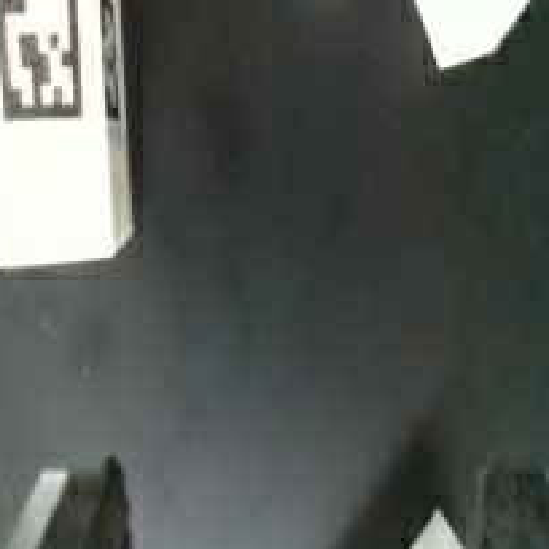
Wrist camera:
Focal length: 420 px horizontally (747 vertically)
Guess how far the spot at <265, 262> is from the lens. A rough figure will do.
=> 15 centimeters
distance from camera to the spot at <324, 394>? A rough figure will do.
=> 16 centimeters
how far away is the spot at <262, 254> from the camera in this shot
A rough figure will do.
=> 15 centimeters
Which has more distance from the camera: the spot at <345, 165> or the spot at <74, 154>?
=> The spot at <345, 165>
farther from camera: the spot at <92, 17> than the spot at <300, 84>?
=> No
